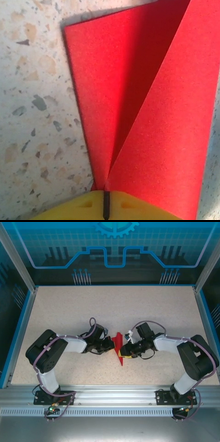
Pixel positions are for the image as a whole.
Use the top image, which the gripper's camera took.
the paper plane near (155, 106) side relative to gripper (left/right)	right
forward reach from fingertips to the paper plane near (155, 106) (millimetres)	19
